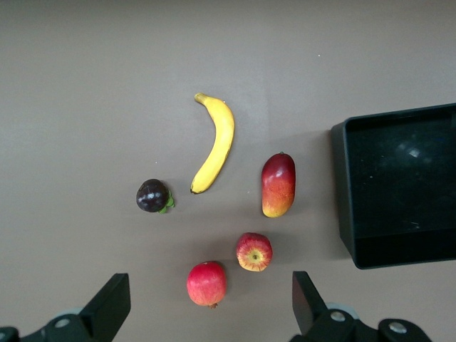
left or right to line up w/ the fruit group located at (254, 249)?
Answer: Right.
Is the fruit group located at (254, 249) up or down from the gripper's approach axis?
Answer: Down.
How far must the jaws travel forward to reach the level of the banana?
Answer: 35.1 cm.
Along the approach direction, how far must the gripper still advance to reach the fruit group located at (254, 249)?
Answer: 32.8 cm.
